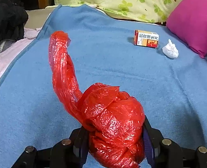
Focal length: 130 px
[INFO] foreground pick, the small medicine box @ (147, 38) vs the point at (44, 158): The point at (44, 158)
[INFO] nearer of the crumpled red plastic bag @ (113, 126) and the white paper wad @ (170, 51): The crumpled red plastic bag
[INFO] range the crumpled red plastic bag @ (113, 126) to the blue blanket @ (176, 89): 261mm
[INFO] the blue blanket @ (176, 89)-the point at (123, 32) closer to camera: The blue blanket @ (176, 89)
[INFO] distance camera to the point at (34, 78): 299mm
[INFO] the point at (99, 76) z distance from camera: 311mm
